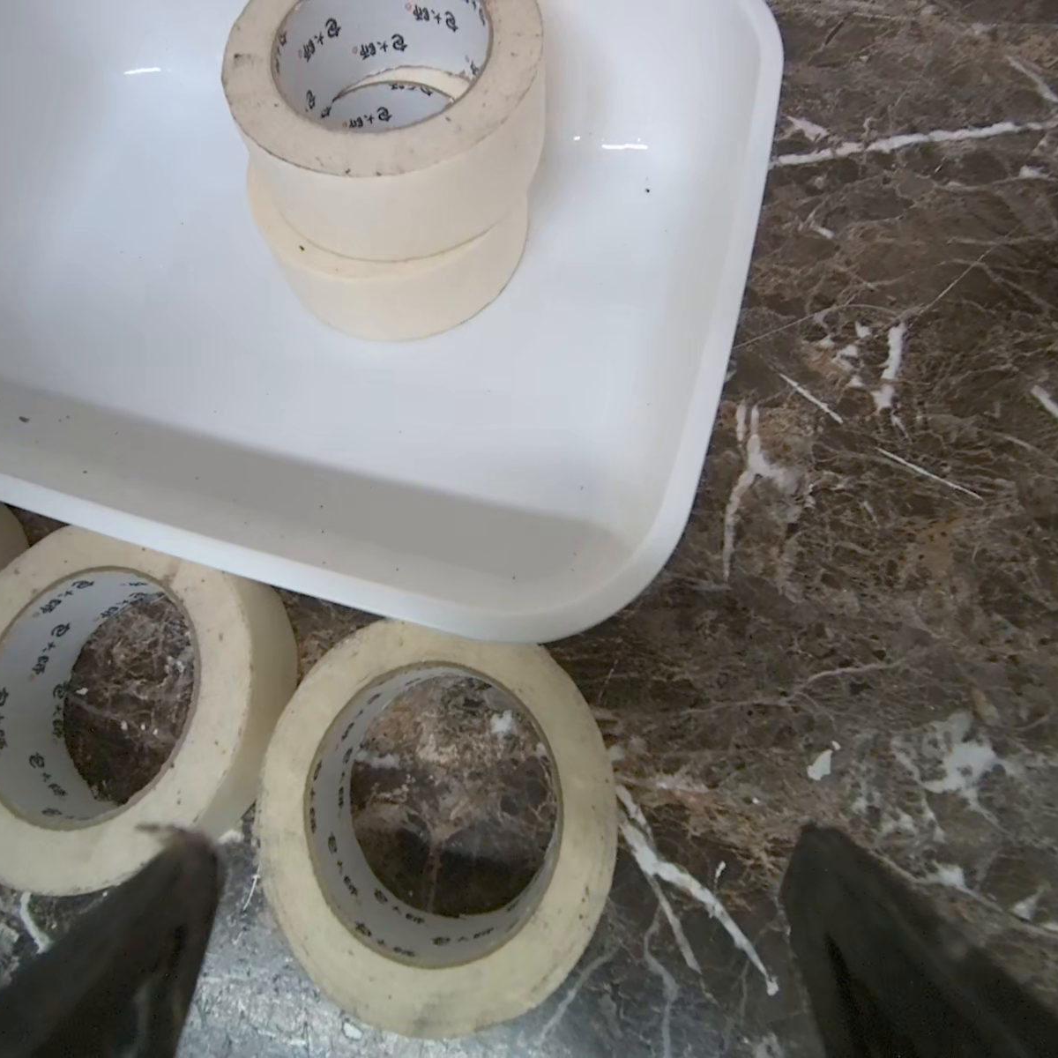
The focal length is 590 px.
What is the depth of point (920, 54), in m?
0.29
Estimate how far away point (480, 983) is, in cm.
16.9
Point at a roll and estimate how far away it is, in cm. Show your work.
Position in the image: (432, 975)
Endpoints: (259, 803), (613, 865)
Size in the image = √((613 - 259)² + (865 - 803)²) = 359 px
Actual size ≈ 11.1 cm
Depth = focal length · actual size / size in the image = 590 · 11.1 / 359 = 18.2 cm
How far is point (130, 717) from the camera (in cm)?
23.5
